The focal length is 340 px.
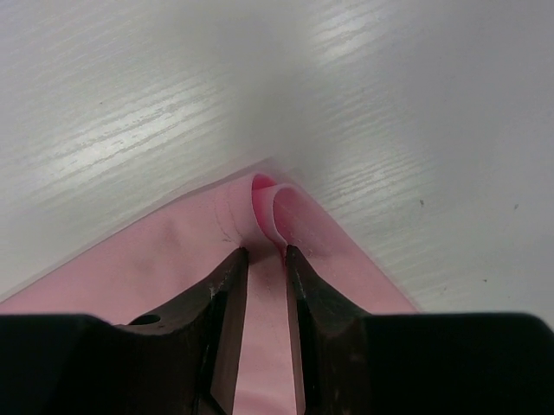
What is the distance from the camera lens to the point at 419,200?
0.147 m

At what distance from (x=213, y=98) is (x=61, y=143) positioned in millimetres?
63

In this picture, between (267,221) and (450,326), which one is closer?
(450,326)

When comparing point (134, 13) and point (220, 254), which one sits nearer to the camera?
point (134, 13)

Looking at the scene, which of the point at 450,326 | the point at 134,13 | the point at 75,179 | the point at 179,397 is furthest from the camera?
the point at 75,179

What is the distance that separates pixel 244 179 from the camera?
141 millimetres

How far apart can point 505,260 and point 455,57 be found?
3.79 inches

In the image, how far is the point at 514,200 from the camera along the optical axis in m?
0.148

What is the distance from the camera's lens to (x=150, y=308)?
16.4cm

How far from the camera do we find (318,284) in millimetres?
100

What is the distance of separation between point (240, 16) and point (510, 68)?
10.2cm

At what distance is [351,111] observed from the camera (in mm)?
132

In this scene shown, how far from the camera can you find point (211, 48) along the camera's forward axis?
0.123m

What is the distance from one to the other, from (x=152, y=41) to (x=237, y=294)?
96 mm

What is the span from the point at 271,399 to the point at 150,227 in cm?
11.7

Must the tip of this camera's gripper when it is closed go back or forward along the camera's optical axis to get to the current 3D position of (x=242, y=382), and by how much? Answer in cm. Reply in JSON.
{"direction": "forward", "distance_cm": 3.4}

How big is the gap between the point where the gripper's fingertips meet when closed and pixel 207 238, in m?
0.027

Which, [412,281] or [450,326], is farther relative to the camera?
[412,281]

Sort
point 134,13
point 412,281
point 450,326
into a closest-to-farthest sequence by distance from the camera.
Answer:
point 450,326 < point 134,13 < point 412,281

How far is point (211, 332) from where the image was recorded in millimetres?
80

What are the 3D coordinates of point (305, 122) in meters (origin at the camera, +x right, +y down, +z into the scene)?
(0.011, -0.034, 0.134)

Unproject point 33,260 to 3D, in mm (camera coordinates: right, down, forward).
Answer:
(-112, 23, 155)

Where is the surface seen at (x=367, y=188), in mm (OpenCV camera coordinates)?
(38, -9, 145)

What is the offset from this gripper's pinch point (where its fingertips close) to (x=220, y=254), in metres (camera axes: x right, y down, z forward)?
(-0.021, 0.001, 0.003)

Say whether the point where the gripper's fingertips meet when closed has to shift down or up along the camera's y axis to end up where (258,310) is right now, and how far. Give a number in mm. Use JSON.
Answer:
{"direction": "down", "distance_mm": 29}

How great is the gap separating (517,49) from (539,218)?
74 mm

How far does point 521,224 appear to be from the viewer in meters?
0.152
